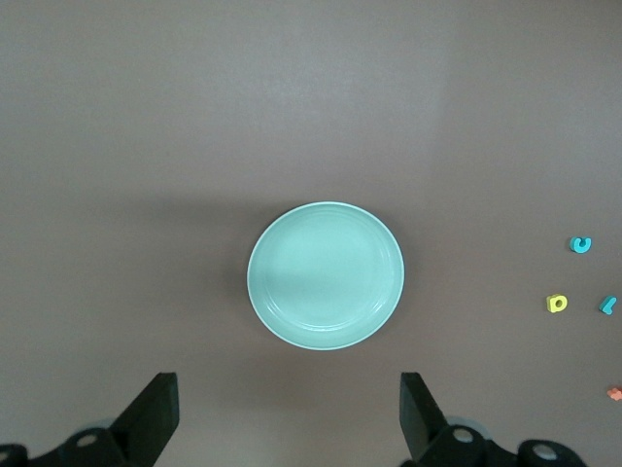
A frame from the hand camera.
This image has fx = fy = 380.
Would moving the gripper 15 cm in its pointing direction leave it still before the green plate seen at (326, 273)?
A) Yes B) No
A)
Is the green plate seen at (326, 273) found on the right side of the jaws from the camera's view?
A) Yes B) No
A)
